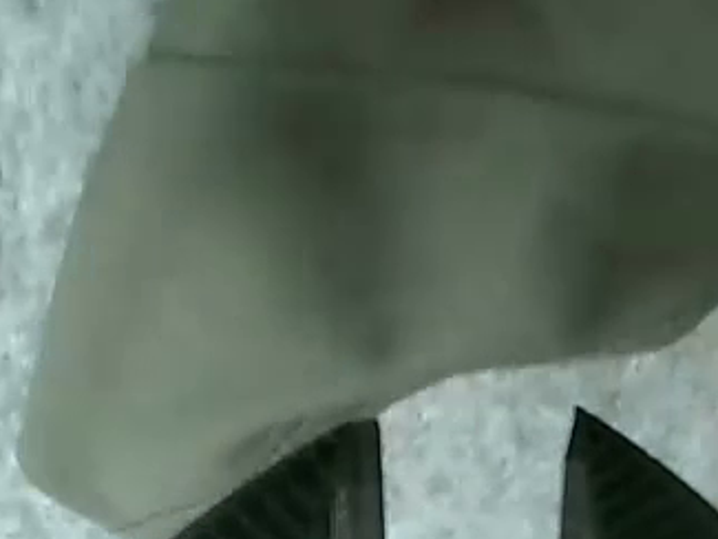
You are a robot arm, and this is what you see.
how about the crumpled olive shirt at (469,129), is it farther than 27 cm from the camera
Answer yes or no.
No
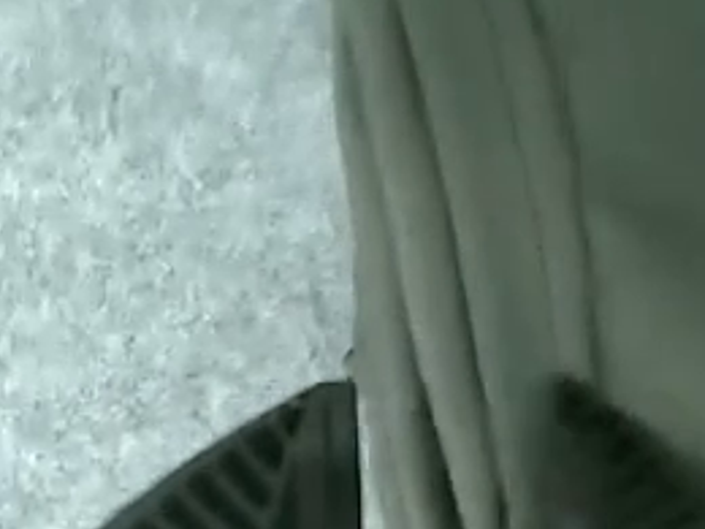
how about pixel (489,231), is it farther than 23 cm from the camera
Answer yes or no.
No
